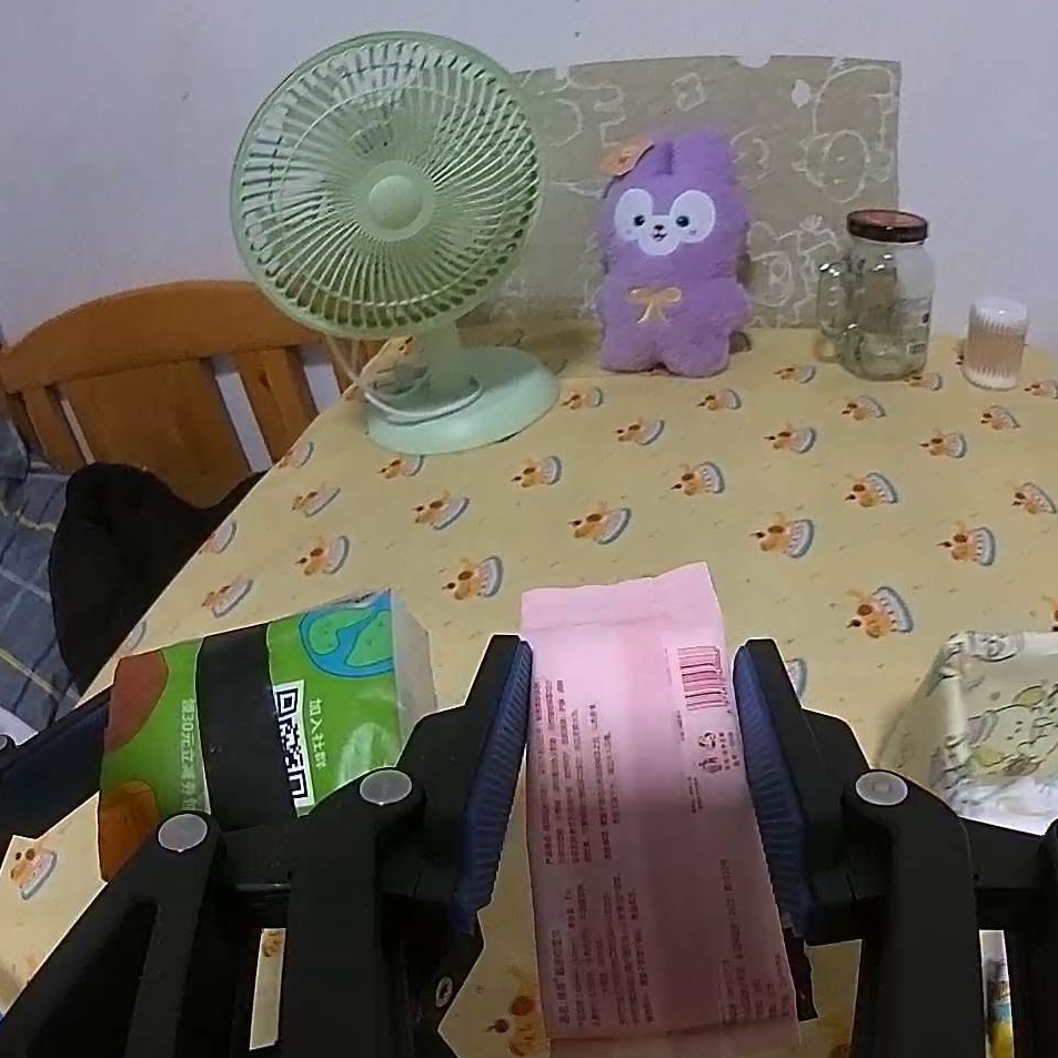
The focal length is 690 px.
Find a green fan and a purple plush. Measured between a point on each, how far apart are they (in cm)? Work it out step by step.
Green fan: pixel (388, 170), depth ≈ 38.0 cm
Purple plush: pixel (671, 301), depth ≈ 57.8 cm
Offset across the image ≈ 19.2 cm
Depth offset = 57.8 - 38.0 = 19.8 cm
Straight-line distance = sqrt(offset across the image^2 + depth offset^2) = sqrt(19.2^2 + 19.8^2) = 27.6 cm
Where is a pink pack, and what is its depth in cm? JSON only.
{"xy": [652, 892], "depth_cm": 9.4}
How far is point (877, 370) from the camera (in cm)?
57.8
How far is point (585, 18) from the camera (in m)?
0.539
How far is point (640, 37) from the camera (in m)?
0.546
